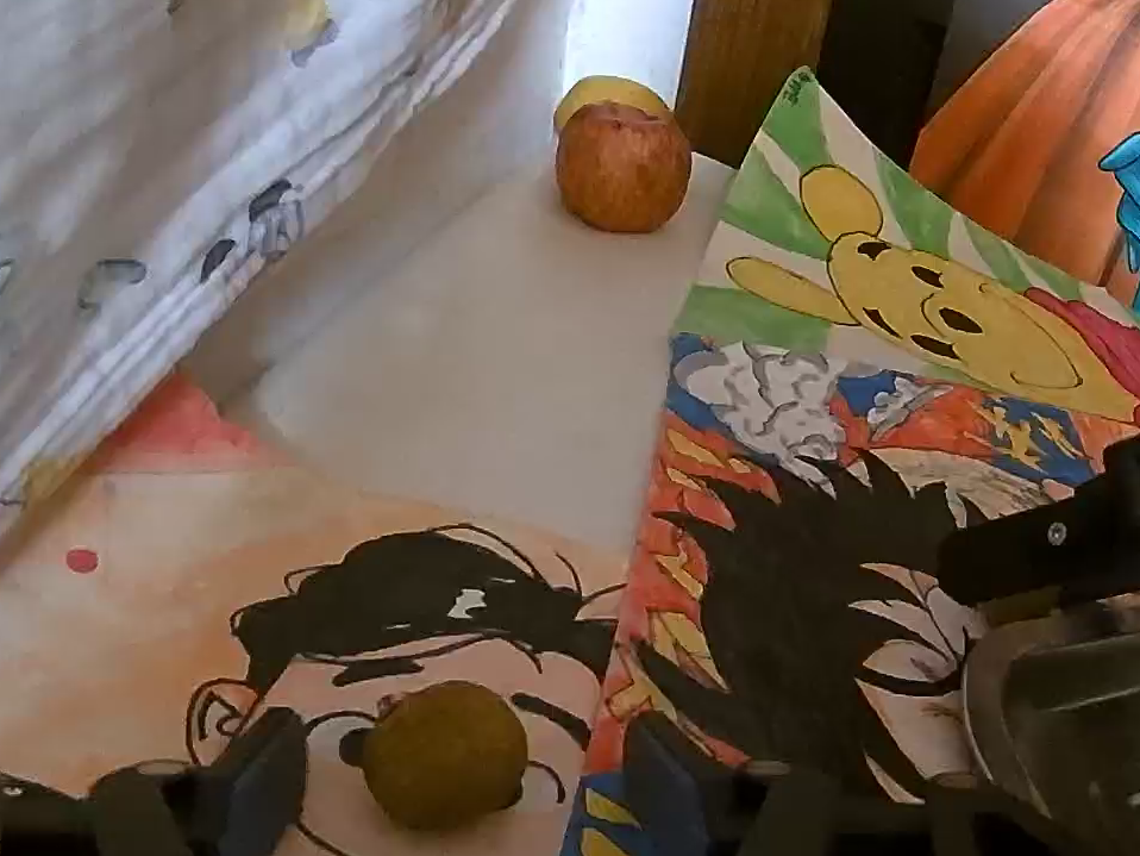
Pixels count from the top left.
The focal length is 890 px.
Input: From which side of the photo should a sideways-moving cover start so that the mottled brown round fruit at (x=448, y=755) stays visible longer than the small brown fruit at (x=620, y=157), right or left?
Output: right
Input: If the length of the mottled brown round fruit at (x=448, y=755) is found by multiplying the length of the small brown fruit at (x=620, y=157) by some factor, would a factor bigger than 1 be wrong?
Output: yes
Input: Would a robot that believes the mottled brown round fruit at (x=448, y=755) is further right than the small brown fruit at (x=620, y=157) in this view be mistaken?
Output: yes
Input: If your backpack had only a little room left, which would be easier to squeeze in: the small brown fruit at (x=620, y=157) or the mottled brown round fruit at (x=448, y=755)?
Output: the mottled brown round fruit
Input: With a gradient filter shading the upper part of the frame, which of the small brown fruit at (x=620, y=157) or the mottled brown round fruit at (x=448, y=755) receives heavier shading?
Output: the small brown fruit
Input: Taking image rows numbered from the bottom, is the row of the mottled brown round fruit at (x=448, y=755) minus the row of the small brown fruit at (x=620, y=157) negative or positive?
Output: negative
